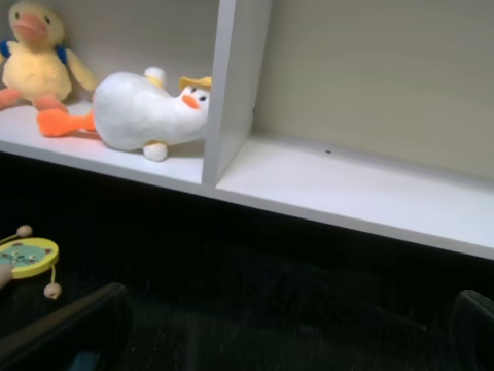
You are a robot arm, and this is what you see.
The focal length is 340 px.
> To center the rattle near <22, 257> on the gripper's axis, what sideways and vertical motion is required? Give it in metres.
Move 0.232 metres left and 0.112 metres down.
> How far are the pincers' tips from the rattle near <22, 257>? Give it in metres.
My estimate: 0.296 metres.
